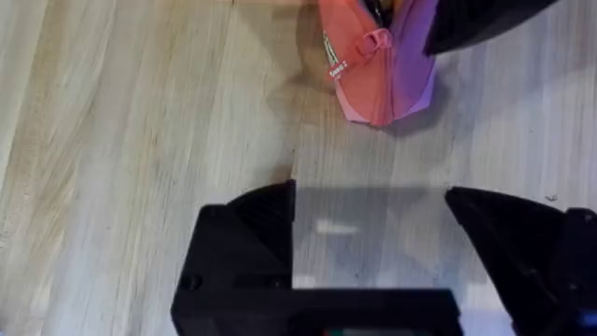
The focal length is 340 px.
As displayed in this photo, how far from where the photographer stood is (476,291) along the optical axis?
0.282 meters

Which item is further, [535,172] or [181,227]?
[181,227]

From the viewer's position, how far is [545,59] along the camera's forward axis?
0.298 m

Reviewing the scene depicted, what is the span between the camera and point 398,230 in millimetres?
299

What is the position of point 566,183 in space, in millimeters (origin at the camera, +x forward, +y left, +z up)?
(282, -225, -10)

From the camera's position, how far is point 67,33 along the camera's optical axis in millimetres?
387

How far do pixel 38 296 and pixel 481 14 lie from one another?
0.443m

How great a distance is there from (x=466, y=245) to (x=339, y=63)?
186 mm

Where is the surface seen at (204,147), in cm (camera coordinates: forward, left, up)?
(34.0, 9.1, 2.4)

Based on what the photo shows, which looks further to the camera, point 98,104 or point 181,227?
point 98,104

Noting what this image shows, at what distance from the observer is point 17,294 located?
13.95 inches

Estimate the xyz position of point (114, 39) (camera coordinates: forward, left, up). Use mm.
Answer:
(375, 201, 146)

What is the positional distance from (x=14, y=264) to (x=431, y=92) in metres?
0.457

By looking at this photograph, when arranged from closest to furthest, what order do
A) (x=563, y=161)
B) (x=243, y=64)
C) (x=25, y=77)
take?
1. (x=563, y=161)
2. (x=243, y=64)
3. (x=25, y=77)

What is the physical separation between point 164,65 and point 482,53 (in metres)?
0.313

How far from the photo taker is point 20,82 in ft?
1.276

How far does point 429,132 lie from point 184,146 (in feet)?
0.777

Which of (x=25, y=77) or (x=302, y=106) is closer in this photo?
(x=302, y=106)

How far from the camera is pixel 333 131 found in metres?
0.321

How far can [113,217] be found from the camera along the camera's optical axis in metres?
0.347

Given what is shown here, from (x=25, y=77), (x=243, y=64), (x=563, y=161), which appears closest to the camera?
(x=563, y=161)

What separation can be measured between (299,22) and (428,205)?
0.708 ft

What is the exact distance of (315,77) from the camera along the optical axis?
331mm
